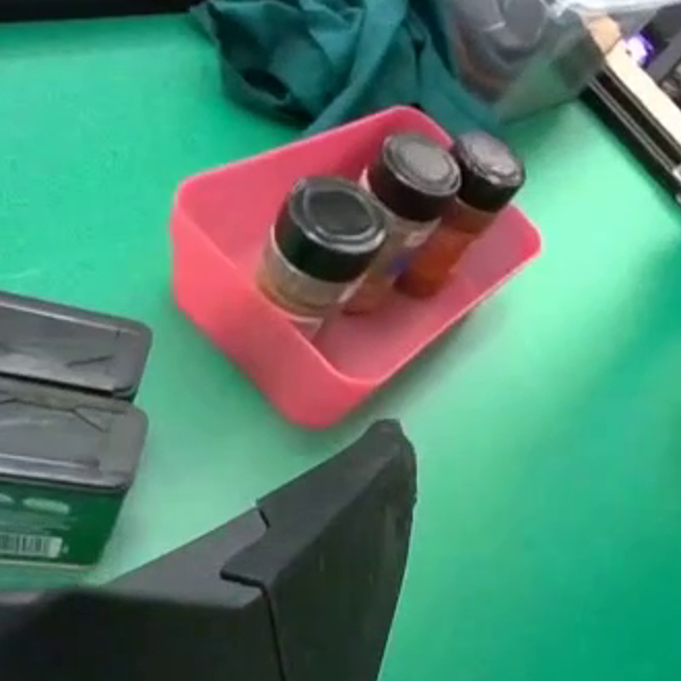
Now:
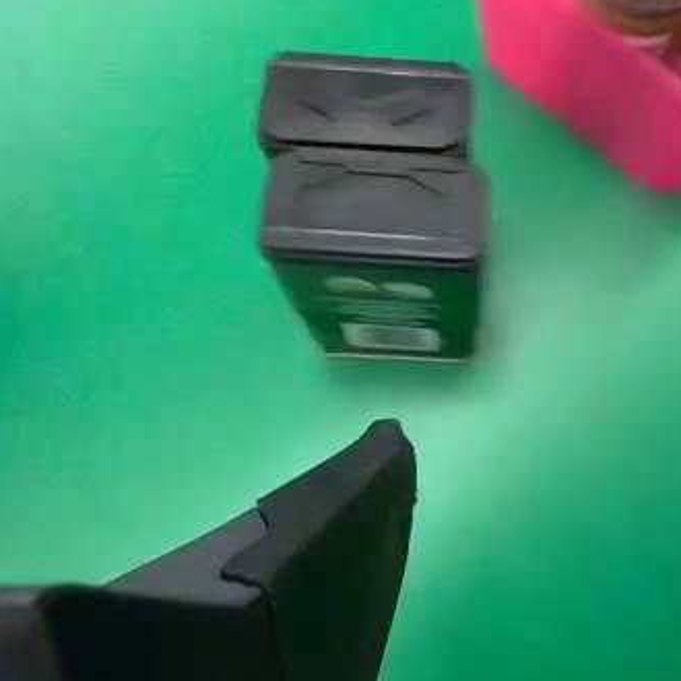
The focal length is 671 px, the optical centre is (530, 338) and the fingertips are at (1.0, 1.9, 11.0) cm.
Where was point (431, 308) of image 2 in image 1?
[64, 521]
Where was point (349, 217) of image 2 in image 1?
[3, 441]
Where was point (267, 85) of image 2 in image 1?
out of view
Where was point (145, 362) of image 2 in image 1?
out of view
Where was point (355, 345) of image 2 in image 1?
out of view
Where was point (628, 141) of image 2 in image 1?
[280, 385]
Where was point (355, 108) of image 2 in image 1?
[35, 346]
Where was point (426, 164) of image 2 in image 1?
[93, 402]
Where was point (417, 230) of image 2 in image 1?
[71, 458]
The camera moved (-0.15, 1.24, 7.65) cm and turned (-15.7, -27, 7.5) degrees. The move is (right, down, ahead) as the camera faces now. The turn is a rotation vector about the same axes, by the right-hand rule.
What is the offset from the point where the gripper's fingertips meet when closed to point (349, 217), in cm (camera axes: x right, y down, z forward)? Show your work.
Same point in image 1: (3, 441)
Lens distortion: small
Without the rotation = (3, 441) rotated by (15.7, 27, -7.5) degrees = (404, 287)
Shift in y = 287 - 217 = 70 px
Pixels from centre = 287 - 338 = -51 px
Depth = (focal length · move down - pixels from centre · move ahead) / shift = (671 · 1.24 - (-51) · 7.65) / 70 = (832.04 - (-390.15)) / 70 = 1222.19 / 70 = 17.5 cm
Right of the camera = (x - centre x) · depth / focal length = (349 - 530) · 17.5 / 671 = -4.7 cm
Down from the camera = (y - centre y) · depth / focal length = (217 - 338) · 17.5 / 671 = -3.2 cm
Offset = (right, down, depth) - fingertips = (-4.7, -3.2, 17.5) - (1.0, 1.9, 11.0) = (-5.7, -5.1, 6.5) cm
Between the fingers? no
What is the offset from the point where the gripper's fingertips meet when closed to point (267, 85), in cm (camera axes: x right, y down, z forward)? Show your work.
Same point in image 1: out of view, so can't triangulate
Depth by eye ≈ 18.1 cm
Right of the camera = (x - centre x) · depth / focal length = (267 - 530) · 18.1 / 671 = -7.1 cm
Down from the camera = (y - centre y) · depth / focal length = (85 - 338) · 18.1 / 671 = -6.8 cm
Offset = (right, down, depth) - fingertips = (-7.1, -6.8, 18.1) - (1.0, 1.9, 11.0) = (-8.1, -8.7, 7.1) cm
Between the fingers? no
